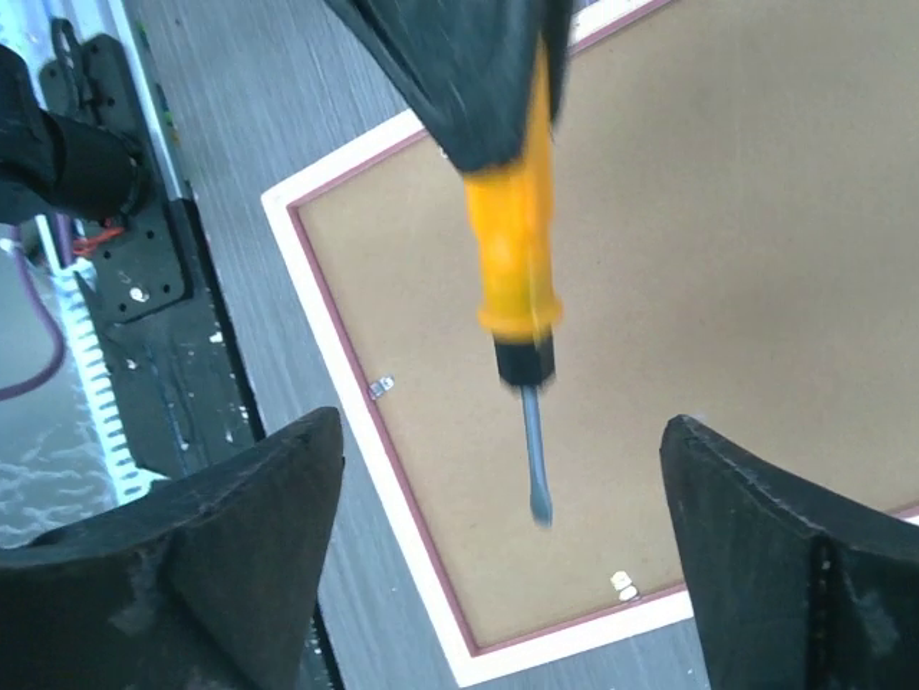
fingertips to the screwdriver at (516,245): 0.047 m
